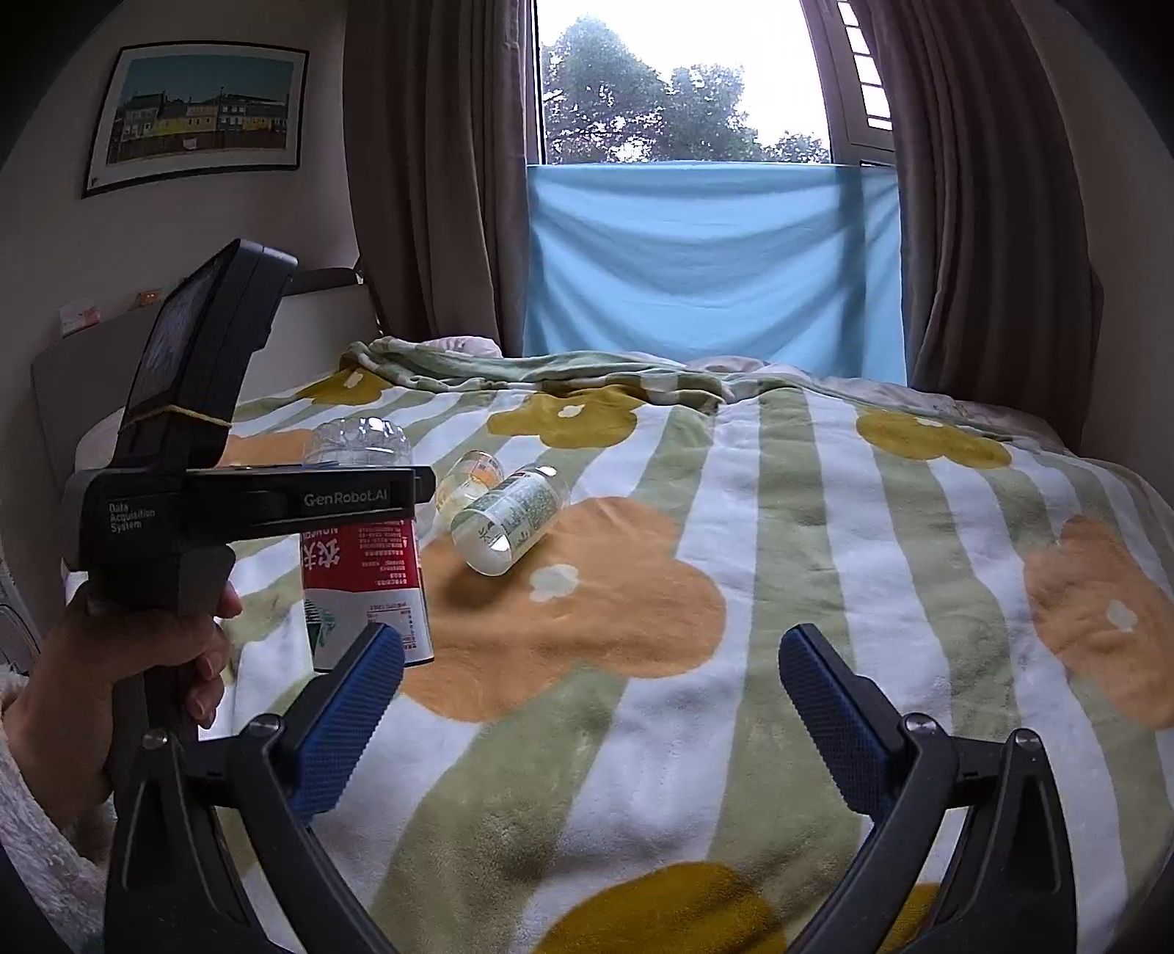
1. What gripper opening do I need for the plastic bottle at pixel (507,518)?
2.3 inches
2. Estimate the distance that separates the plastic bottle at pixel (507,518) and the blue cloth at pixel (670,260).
40.1 inches
